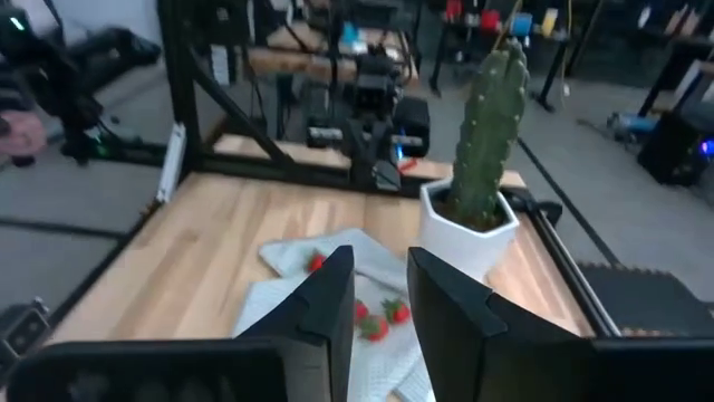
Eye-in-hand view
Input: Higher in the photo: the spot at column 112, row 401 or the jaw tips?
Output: the jaw tips
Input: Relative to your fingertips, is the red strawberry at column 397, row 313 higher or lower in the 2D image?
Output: lower
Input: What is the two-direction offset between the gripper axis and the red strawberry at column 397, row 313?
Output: right: 0.048 meters, then down: 0.262 meters
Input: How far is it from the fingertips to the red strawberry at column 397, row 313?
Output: 0.411 meters
